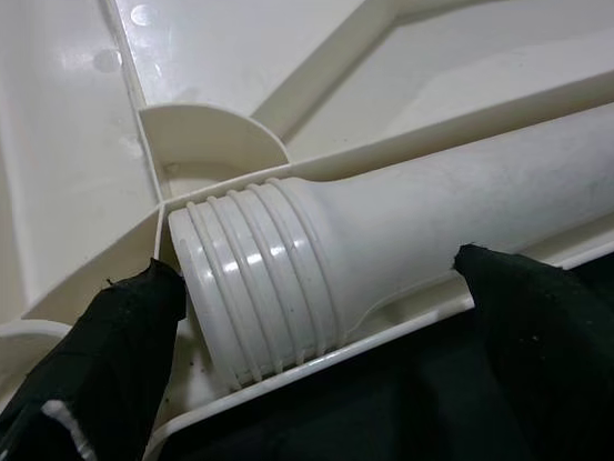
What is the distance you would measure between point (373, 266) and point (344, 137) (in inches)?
3.10

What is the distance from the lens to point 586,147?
12.8cm

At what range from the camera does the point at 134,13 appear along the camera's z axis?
7.32 inches

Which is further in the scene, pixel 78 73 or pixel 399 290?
pixel 78 73

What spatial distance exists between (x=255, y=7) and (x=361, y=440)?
6.93 inches

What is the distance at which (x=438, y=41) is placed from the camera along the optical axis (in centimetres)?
19.5

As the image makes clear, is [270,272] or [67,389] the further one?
[270,272]

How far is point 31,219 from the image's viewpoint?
0.15 meters

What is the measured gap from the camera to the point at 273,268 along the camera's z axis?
97 millimetres

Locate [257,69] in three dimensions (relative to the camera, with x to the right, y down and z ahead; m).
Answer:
(-0.020, -0.065, 0.182)

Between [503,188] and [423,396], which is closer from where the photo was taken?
[503,188]

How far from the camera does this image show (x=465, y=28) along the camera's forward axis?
7.83 inches

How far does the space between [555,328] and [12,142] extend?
0.18 meters

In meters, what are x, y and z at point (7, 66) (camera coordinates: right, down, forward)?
(-0.116, -0.064, 0.173)

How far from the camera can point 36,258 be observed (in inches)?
5.71

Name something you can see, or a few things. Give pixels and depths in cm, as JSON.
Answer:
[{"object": "loose white leg", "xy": [408, 234], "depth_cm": 10.9}]

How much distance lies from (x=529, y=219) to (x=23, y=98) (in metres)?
0.18

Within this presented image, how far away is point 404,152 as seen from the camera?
13.4cm
